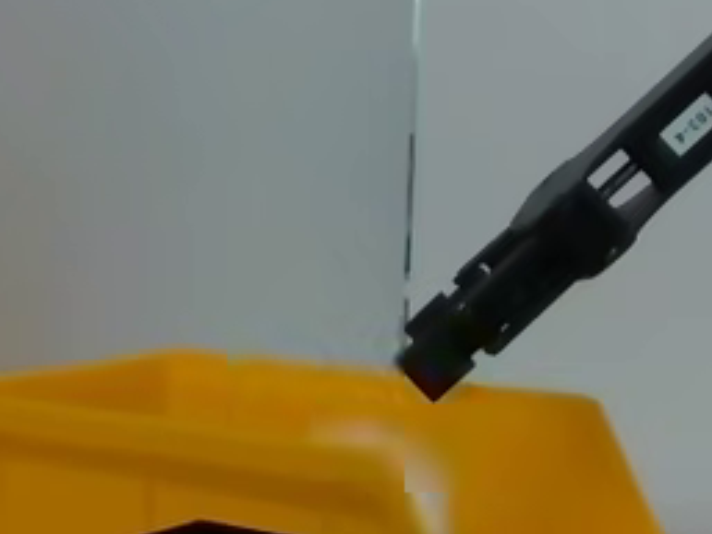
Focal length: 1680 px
Would you say pixel (x=364, y=502) or pixel (x=319, y=73) is farther from the camera?
a) pixel (x=364, y=502)
b) pixel (x=319, y=73)
Answer:
b
For pixel (x=336, y=247) and pixel (x=134, y=242), how much farther from the camera is the first?
a) 204 mm
b) 144 mm
c) 406 mm
d) 287 mm
Answer:
b
How far away does pixel (x=652, y=452) sit from the point where this was shot?
a) 1502 mm
b) 870 mm
c) 503 mm
Answer:
b
Looking at this photo, what's the depth of pixel (x=256, y=510)?
a) 1413 mm
b) 2408 mm
c) 829 mm
d) 487 mm
Answer:
d
Camera-to-pixel (x=322, y=20) range?
a) 831 mm
b) 1706 mm
Answer:
a
I'm wondering how far pixel (x=256, y=510) is from pixel (x=134, y=242).
a) 154 mm
b) 251 mm
Answer:
b
